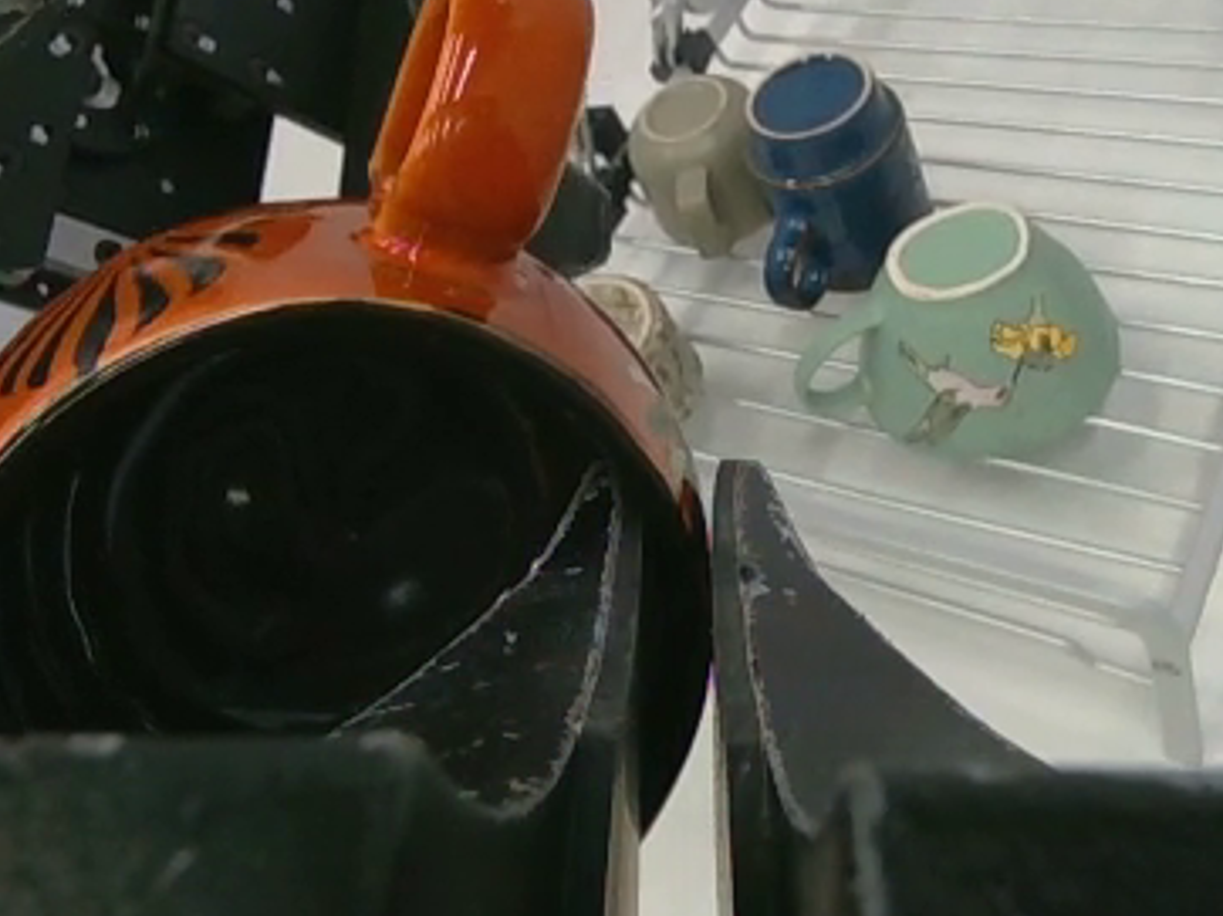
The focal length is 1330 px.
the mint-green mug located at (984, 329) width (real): 0.085 m.
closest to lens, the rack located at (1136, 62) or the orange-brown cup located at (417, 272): The orange-brown cup.
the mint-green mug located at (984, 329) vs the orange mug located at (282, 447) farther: The mint-green mug.
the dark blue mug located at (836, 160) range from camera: 0.494 m.
